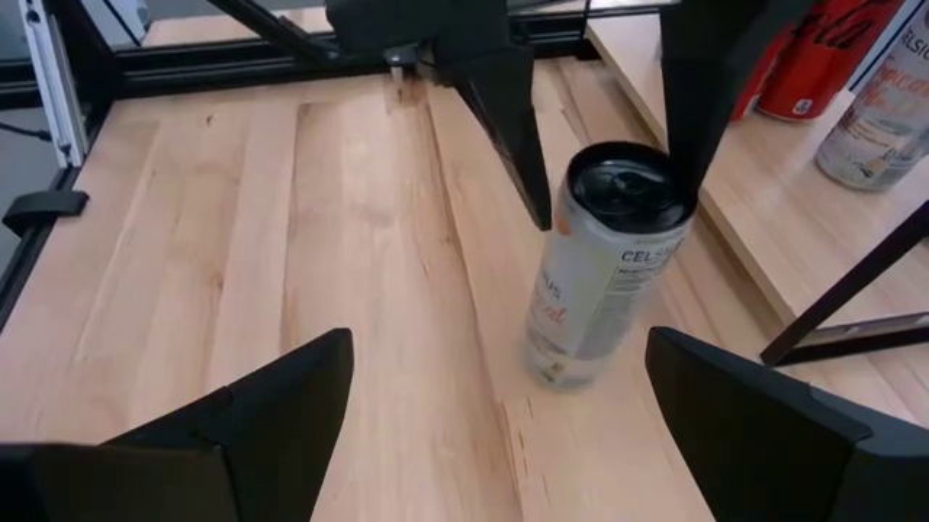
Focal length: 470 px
the shelf board @ [726, 173] horizontal side vs hand: Right.
the can @ [603, 261] horizontal offset from tool tip: Right: 0.049 metres.
end effector approach distance the shelf board @ [726, 173]: 0.271 metres.
